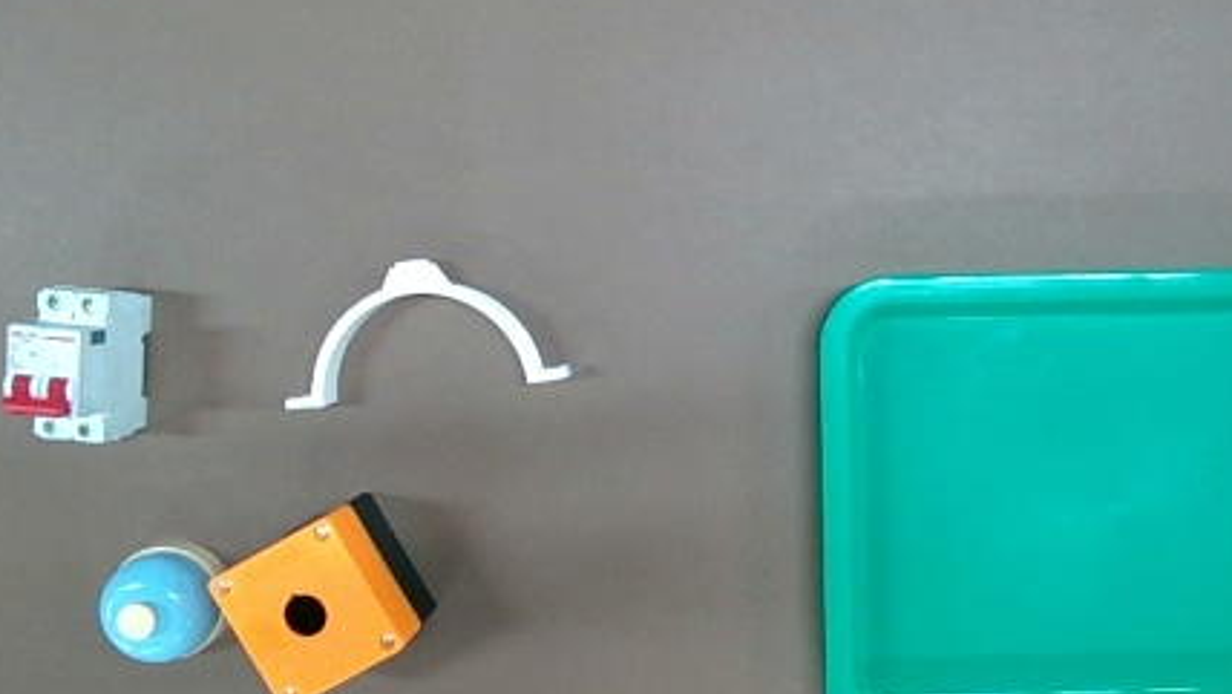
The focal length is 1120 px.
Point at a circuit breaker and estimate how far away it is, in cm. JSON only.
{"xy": [76, 375], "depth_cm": 54.1}
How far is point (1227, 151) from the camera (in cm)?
59.6
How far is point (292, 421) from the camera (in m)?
0.61
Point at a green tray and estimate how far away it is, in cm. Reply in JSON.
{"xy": [1129, 505], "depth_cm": 61.5}
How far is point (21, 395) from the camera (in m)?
0.54
